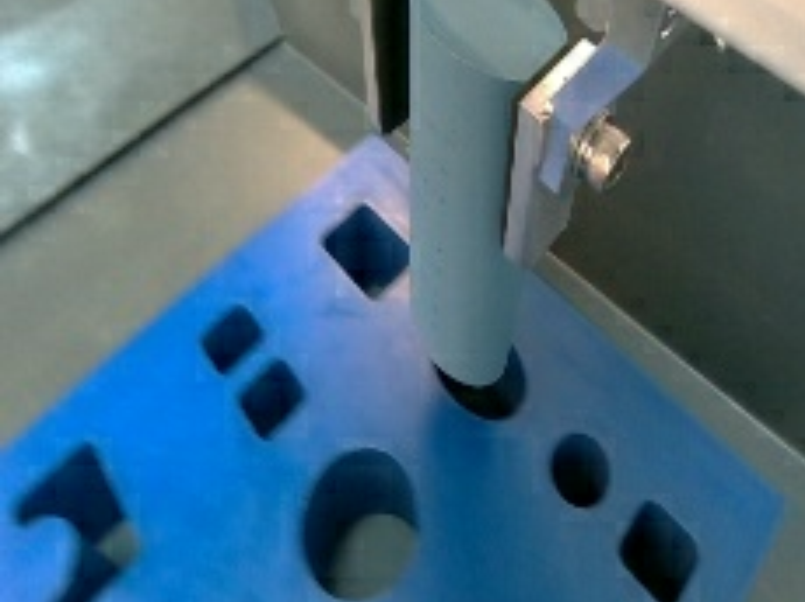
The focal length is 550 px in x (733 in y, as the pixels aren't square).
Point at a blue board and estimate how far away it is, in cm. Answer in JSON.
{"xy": [173, 526], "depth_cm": 20.0}
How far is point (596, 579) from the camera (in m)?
0.185
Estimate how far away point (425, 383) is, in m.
0.225
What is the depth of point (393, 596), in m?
0.185
